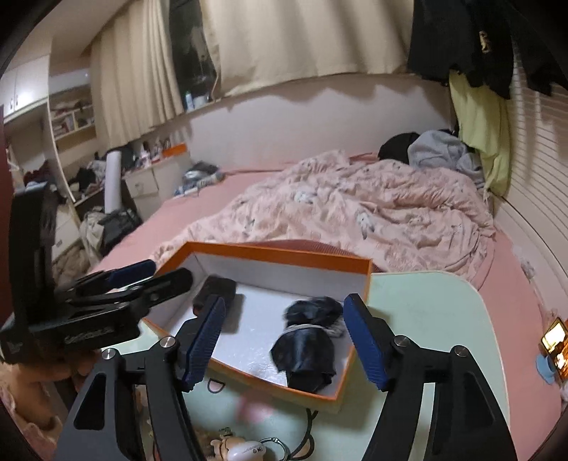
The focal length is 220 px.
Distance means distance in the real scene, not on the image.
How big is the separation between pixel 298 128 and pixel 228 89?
1.884 feet

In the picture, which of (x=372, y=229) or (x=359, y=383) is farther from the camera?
(x=372, y=229)

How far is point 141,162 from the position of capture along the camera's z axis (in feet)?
4.512

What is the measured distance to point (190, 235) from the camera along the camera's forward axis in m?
0.719

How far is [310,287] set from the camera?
24.1cm

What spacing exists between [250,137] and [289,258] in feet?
4.522

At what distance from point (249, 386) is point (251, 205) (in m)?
0.657

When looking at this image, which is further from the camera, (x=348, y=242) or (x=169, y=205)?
(x=169, y=205)

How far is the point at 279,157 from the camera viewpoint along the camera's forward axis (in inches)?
55.29

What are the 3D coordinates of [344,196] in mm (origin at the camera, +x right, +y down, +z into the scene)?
(178, -130, 619)

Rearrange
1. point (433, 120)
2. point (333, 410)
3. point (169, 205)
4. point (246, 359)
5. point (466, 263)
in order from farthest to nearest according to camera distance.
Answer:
point (169, 205)
point (433, 120)
point (466, 263)
point (246, 359)
point (333, 410)

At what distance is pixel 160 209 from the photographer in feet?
4.278

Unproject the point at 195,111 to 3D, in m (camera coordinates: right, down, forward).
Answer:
(-0.667, -0.978, 1.351)

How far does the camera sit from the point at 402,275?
0.248 meters

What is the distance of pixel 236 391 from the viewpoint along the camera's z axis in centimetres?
17.4

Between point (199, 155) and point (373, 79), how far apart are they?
1.370m

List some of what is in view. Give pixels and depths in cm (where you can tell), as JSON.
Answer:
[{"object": "dark cord", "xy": [308, 425]}, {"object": "ring", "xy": [285, 447]}, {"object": "pale green bed table", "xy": [425, 304], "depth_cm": 20.3}]

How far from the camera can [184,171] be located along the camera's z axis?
153.8 cm
